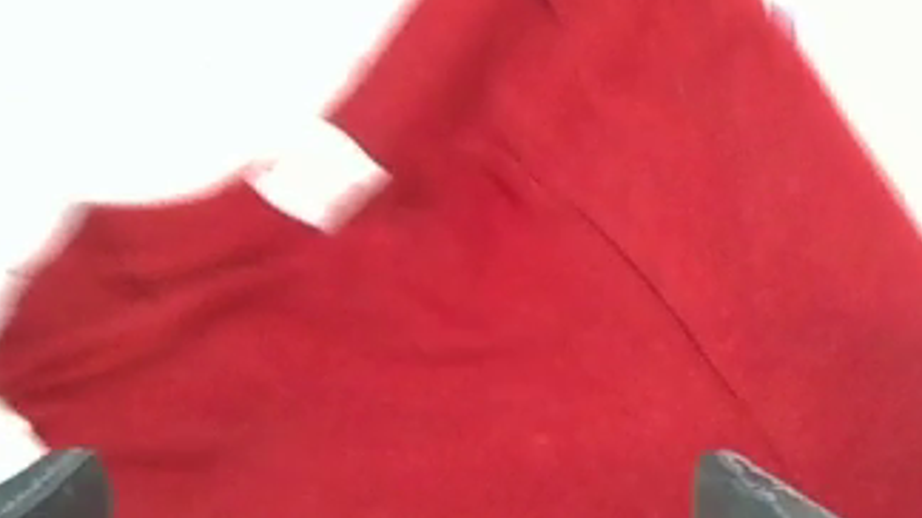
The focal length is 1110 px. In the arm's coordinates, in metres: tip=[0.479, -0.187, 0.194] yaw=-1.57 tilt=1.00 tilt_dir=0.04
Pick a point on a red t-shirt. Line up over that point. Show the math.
Red t-shirt: at (468, 456)
Going straight down, the gripper lands at: (450, 471)
Error right in the image ≈ 0.005 m
Error up in the image ≈ 0.004 m
Image right, in the arm's axes = (cos(yaw), sin(yaw)) = (cos(-1.57), sin(-1.57)) = (0.001, -1.000)
Image up, in the arm's axes = (-sin(yaw), cos(yaw)) = (1.000, 0.001)
Move = error right * image right + error up * image up = 0.005 * (0.001, -1.000) + 0.004 * (1.000, 0.001) = (0.004, -0.005) m
New position = tip + move = (0.479, -0.187) + (0.004, -0.005) = (0.483, -0.192) m
Distance to move = sqrt(0.004^2 + (-0.005)^2) = 0.006 m
Already lined up (within 0.02 m)? 0.006 < 0.02, so yes
